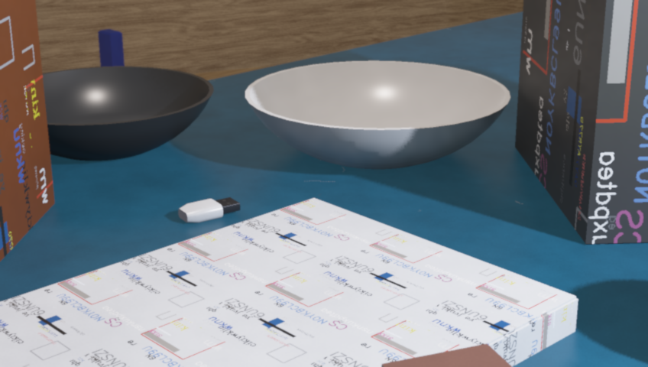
From this vantage point, how far off is the plug at column 208, row 209? Measure in centimetres. Looks like 59.5cm.
From this vantage point, how far off is the surface at column 577, row 264? Measure in centimetres. Looks like 54.0cm.
From this vantage point, how far off is the bowl at column 119, row 104? Measure in centimetres. Looks like 77.7cm.
From this vantage point, how far off is the surface at column 316, row 230? Measure in centimetres. Looks like 54.0cm.
From this vantage point, how far off is the surface at column 561, row 355? Measure in centimetres. Looks like 45.2cm.
From this vantage point, how far off is the surface at column 205, row 114? Measure in centimetres. Looks like 80.0cm.
What's the camera depth reading for the surface at column 24, row 338? Measure in centimetres. The depth is 43.3cm.
